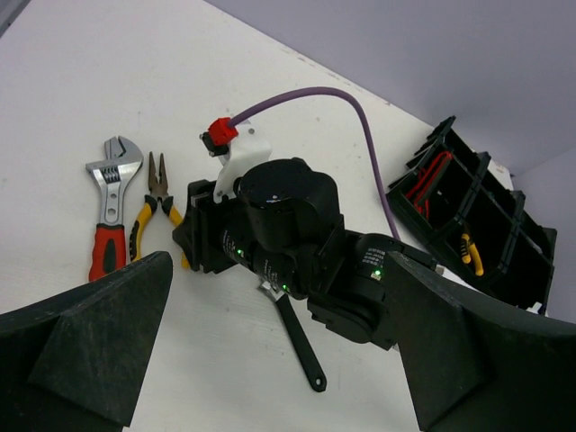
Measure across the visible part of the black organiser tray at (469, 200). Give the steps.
Real span ≈ 37.0 cm
Edges: (415, 155), (546, 300)
Span in pixels = √((546 - 415)² + (300 - 155)²) = 195 px
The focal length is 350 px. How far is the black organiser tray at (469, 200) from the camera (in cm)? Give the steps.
Distance from the camera = focal length × real span / span in pixels = 350 × 37.0 / 195 = 66.4 cm
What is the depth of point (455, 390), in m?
0.09
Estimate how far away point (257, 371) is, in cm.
42.3
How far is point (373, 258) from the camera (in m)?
0.27
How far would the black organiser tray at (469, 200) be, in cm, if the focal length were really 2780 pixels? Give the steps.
Distance from the camera = focal length × real span / span in pixels = 2780 × 37.0 / 195 = 527.5 cm
